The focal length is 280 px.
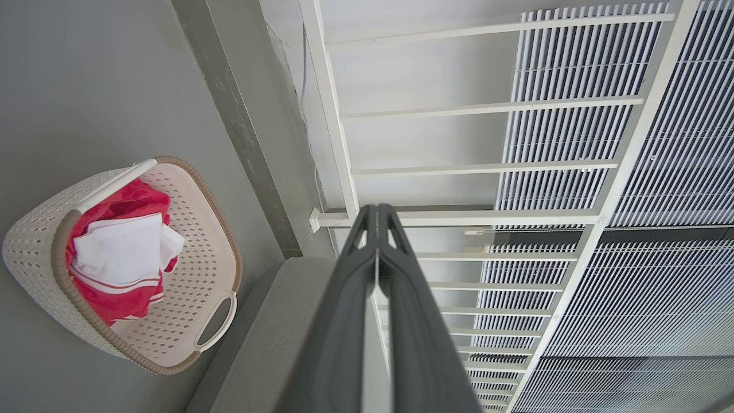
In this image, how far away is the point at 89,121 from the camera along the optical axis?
39.4 centimetres

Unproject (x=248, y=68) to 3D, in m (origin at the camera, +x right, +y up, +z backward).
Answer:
(-0.289, 0.314, -0.676)

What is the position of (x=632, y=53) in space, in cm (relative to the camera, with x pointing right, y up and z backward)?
(64.1, 34.6, -63.6)

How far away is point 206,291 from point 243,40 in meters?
0.57

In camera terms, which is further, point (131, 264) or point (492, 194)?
point (492, 194)

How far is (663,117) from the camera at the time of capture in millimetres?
761

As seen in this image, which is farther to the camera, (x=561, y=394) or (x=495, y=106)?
(x=561, y=394)

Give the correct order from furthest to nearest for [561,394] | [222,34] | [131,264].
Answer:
[561,394] → [222,34] → [131,264]

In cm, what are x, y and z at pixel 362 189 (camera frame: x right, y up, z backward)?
(-1.5, 3.1, -119.0)

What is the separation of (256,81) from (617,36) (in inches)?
34.61

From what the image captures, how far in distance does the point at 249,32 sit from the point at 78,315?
67.6 centimetres

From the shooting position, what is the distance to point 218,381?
51.9 centimetres

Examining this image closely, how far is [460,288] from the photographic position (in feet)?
3.85

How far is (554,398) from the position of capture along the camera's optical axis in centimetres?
163.9

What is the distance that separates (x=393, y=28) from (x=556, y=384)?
78.58 inches

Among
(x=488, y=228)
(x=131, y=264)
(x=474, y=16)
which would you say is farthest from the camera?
(x=488, y=228)

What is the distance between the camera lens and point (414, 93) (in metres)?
0.96

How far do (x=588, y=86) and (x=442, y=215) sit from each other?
21.27 inches

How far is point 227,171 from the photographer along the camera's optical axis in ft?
2.29

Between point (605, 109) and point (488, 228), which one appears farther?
point (488, 228)

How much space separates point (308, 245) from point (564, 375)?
1.59 m

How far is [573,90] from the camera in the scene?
2.306 ft

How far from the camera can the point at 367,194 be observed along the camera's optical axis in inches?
47.37
